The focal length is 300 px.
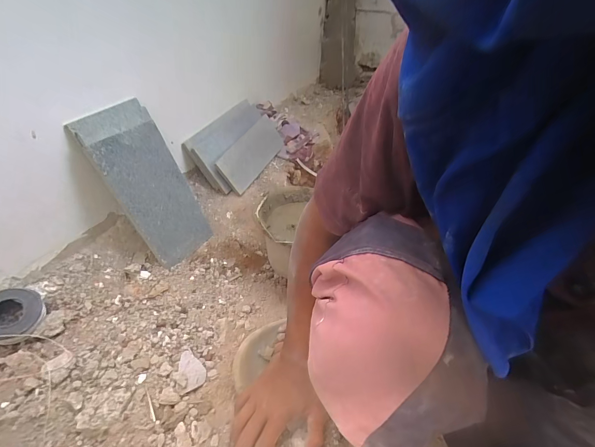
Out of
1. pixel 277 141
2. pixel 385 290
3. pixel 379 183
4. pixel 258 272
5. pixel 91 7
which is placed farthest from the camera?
pixel 277 141

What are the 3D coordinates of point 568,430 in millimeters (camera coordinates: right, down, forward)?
(233, 178, 261)

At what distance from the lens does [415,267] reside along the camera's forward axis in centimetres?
23.1

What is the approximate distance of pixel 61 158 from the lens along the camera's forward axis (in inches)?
23.13

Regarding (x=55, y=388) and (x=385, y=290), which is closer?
(x=385, y=290)

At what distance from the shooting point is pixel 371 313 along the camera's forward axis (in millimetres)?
205

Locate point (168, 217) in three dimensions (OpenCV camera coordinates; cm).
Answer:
(-28.8, -1.3, 68.1)

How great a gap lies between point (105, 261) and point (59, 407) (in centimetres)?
28.2

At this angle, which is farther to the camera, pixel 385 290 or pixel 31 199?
pixel 31 199

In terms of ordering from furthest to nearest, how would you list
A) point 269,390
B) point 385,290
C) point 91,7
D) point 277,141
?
point 277,141
point 91,7
point 269,390
point 385,290

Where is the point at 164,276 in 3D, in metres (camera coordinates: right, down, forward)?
(-0.289, 0.115, 0.660)

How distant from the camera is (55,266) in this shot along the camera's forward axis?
1.982 feet

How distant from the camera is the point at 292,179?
107.6 cm

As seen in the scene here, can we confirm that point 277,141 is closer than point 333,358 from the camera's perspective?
No

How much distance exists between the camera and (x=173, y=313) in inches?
22.99

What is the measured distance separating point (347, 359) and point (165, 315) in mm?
471

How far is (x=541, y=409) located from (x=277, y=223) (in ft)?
1.861

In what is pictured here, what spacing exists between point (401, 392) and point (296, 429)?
1.118ft

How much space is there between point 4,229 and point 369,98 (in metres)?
0.648

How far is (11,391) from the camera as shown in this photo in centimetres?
46.3

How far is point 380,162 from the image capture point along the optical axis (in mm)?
273

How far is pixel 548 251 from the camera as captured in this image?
0.532 feet

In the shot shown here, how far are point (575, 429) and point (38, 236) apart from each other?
2.654 feet
